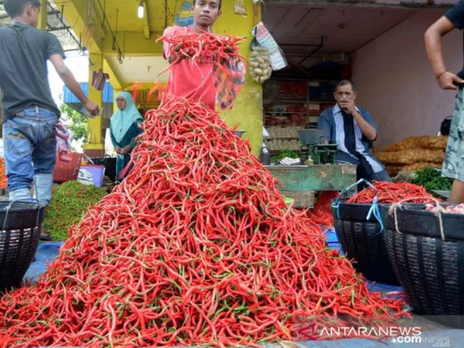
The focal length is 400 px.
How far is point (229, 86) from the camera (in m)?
2.795
